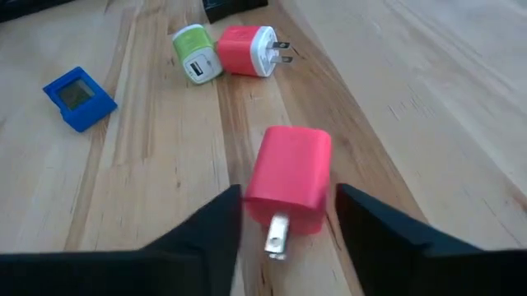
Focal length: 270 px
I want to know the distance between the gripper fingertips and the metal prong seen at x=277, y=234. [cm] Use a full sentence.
The straight-line distance between the gripper tips and the metal prong seen at x=277, y=234 is 1.9 centimeters.
